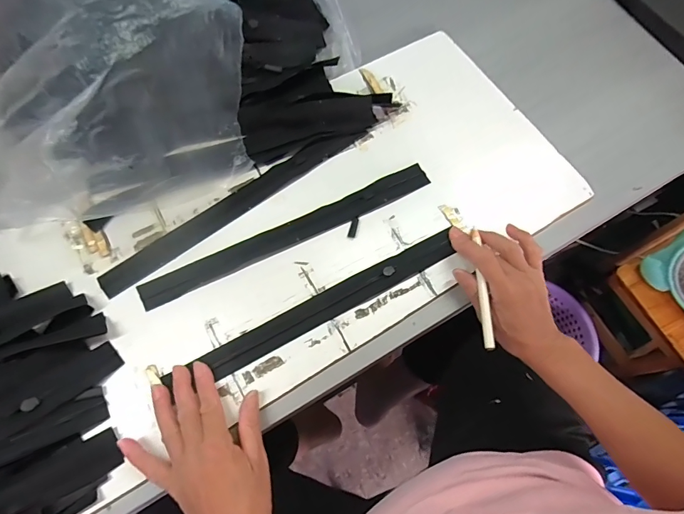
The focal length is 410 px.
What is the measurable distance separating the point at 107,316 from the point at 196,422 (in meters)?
0.152

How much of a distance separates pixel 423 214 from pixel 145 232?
0.321 meters

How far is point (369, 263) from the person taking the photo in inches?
17.86

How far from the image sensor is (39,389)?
1.218 feet

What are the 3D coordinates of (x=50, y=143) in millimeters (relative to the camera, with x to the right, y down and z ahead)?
(-231, -90, 321)

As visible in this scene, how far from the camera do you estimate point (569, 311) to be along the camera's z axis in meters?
0.940

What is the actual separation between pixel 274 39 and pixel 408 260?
332mm

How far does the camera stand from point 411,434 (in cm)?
107.9

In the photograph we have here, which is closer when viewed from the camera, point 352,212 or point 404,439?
point 352,212

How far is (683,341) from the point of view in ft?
2.464

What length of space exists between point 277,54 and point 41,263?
373 millimetres

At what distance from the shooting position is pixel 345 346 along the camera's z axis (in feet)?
1.393

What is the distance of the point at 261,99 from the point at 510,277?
1.177 feet

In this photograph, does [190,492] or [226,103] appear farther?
[226,103]

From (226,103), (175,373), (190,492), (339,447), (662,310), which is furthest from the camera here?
(339,447)

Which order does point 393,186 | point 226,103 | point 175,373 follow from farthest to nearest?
point 393,186
point 226,103
point 175,373

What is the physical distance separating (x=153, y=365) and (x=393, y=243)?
11.15 inches

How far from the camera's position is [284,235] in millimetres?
462

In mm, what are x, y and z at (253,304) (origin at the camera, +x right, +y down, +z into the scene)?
(-95, 51, 435)

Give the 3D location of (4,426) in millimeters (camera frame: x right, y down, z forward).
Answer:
(-292, 147, 351)

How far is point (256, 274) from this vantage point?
1.461 ft

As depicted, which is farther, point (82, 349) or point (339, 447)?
point (339, 447)

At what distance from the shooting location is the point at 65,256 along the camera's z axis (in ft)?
1.448
